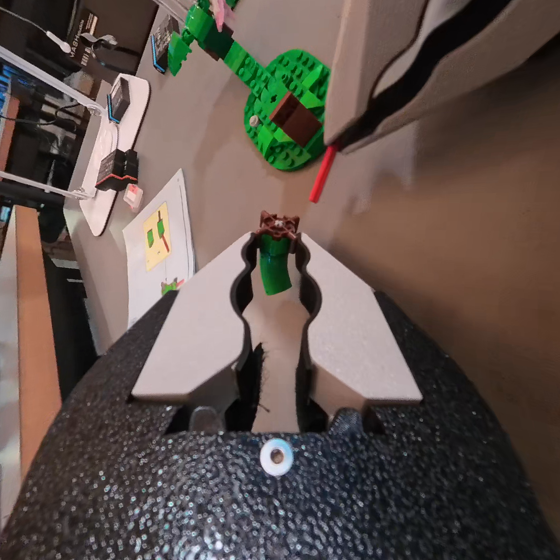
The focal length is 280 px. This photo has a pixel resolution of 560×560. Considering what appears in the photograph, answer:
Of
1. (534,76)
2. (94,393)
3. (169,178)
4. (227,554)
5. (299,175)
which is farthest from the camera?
(169,178)

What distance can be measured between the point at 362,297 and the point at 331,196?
0.080 meters

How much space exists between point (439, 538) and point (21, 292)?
0.476m

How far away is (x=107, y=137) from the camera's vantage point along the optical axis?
0.396m

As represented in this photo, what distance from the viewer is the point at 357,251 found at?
142 millimetres

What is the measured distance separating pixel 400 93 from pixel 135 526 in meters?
0.137

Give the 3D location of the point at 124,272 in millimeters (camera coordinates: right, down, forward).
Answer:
(-185, -11, 327)

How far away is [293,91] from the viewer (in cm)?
16.7

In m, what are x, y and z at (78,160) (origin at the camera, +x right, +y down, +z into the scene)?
(-0.393, -0.237, 0.522)

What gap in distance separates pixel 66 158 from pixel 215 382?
8.050 feet

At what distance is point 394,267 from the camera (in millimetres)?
130

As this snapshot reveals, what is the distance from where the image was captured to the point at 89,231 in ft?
1.411

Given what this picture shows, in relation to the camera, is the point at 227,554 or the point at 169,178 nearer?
the point at 227,554

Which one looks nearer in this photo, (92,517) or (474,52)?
(92,517)

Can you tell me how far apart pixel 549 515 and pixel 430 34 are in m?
0.158

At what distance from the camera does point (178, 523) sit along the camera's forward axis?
0.044 metres

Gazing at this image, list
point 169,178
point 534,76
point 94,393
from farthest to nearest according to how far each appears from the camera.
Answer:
point 169,178 → point 534,76 → point 94,393

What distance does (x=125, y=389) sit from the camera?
0.065 metres

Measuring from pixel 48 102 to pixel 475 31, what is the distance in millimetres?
2641

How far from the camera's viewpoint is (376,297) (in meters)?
0.093

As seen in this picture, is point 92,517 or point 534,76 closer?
point 92,517

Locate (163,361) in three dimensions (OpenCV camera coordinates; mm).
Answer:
(-30, 20, 71)

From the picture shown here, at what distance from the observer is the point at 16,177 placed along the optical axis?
34.1cm
